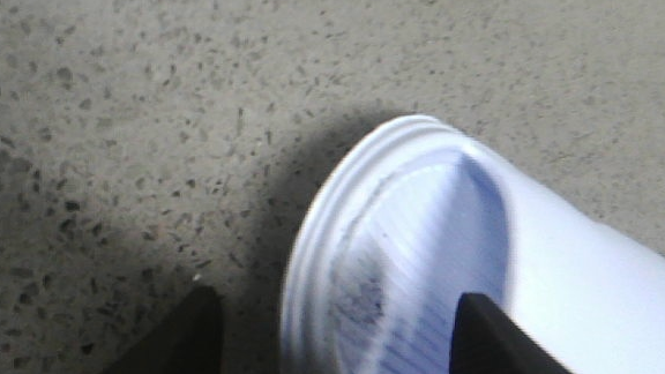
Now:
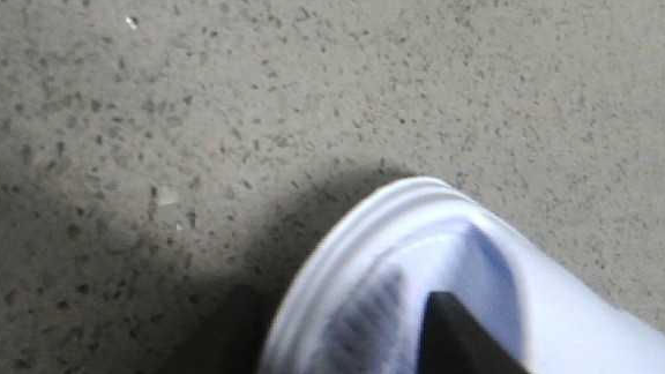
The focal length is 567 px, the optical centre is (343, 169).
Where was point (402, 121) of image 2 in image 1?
[432, 72]
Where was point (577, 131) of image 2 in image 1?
[580, 93]
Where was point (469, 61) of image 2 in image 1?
[487, 25]
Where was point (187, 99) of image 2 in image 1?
[266, 39]
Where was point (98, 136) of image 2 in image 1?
[202, 63]
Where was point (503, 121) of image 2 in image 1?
[516, 80]
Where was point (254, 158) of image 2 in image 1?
[316, 92]
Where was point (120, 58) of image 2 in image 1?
[217, 1]
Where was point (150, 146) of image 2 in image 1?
[239, 74]
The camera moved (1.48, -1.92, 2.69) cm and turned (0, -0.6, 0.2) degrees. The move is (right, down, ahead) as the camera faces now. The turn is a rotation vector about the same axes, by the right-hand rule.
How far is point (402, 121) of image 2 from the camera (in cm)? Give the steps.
Same point in image 1: (432, 72)
Lens distortion: small
With the camera's turn undone = (432, 72) rotated by (0, 0.6, -0.2) degrees = (438, 72)
Parallax in y = 72 − 121 = -49 px
Pixels from centre = 72 − 169 = -97 px
Depth = (focal length × move down − pixels from centre × move ahead) ÷ parallax = (567 × (-1.92) − (-97) × 2.69) ÷ (-49) = (-1088.64 − (-260.93)) ÷ (-49) = -827.71 ÷ (-49) = 16.9 cm
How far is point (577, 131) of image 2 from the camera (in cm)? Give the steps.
Same point in image 1: (580, 93)
Lens distortion: small
With the camera's turn undone = (580, 93) rotated by (0, 0.6, -0.2) degrees = (587, 92)
Parallax in y = 92 − 131 = -39 px
Pixels from centre = 92 − 169 = -77 px
Depth = (focal length × move down − pixels from centre × move ahead) ÷ parallax = (567 × (-1.92) − (-77) × 2.69) ÷ (-39) = (-1088.64 − (-207.13)) ÷ (-39) = -881.51 ÷ (-39) = 22.6 cm
